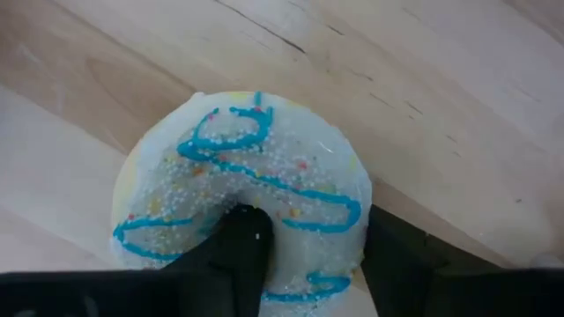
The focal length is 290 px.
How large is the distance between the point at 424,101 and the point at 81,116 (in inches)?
4.71

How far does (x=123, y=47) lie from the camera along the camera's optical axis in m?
0.094

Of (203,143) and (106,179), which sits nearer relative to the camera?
(203,143)

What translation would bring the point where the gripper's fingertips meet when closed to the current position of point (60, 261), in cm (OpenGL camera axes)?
(-9.6, -2.1, -0.1)

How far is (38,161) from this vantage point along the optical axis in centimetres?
10.2

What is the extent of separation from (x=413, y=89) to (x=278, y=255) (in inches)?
2.81

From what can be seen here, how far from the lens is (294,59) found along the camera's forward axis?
9.6 centimetres

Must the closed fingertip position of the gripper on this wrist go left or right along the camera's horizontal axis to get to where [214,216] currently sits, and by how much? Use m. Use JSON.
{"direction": "left", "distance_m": 0.030}

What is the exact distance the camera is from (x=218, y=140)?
73 mm

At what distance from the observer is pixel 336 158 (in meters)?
0.079

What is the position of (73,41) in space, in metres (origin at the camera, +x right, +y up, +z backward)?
(-0.069, 0.039, -0.094)

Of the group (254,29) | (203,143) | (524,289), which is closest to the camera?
(524,289)

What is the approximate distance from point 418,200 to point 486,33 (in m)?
0.061

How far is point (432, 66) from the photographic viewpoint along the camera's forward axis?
0.097 metres

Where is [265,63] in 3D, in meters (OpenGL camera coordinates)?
(-0.006, 0.032, -0.096)

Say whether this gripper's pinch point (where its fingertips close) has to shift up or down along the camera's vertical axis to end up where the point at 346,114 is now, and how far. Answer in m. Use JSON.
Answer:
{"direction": "up", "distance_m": 0.035}

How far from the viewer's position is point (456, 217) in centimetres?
10.9

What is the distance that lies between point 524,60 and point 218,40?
0.342ft

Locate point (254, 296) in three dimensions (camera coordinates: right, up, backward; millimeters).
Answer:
(-8, -37, -77)

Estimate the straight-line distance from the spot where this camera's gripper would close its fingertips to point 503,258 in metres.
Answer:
0.080

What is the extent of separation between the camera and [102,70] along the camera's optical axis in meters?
0.096

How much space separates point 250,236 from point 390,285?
40mm

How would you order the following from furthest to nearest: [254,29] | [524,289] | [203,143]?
[254,29]
[203,143]
[524,289]

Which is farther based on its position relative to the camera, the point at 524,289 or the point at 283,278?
the point at 283,278

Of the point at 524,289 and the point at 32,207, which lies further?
the point at 32,207

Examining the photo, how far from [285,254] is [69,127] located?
0.285 feet

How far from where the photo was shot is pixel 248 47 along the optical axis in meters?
0.095
